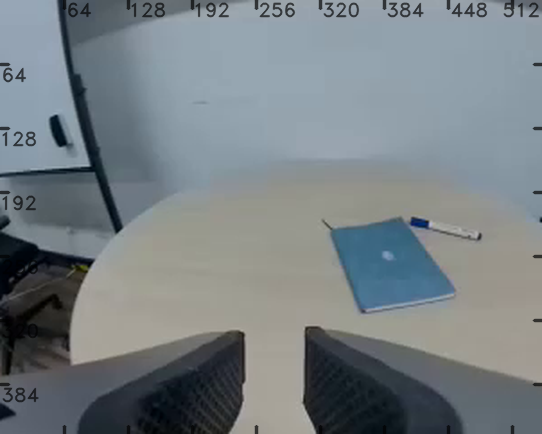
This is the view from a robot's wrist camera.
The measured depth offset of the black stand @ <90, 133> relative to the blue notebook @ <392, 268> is 362 millimetres.
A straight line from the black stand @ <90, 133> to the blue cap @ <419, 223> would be 1068 millimetres long.
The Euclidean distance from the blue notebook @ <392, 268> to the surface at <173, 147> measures 1040 millimetres.
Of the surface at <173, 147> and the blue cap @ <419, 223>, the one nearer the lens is the blue cap @ <419, 223>.
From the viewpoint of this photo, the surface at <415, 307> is 393 millimetres away.
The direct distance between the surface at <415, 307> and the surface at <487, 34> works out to 1060 millimetres.
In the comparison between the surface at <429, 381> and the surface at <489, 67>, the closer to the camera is the surface at <429, 381>.
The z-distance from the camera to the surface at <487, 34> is 725 millimetres.
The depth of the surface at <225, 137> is 1099 millimetres.
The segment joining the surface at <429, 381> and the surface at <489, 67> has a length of 1231 millimetres.
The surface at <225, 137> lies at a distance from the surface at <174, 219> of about 527 millimetres.
